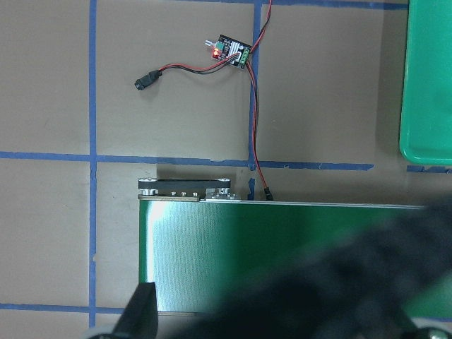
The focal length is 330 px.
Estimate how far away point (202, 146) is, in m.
0.495
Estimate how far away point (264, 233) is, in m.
0.433
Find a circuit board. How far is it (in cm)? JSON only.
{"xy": [227, 46], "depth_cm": 47.7}
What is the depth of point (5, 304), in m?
0.513
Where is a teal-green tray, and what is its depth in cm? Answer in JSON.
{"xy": [426, 125], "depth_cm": 49.3}
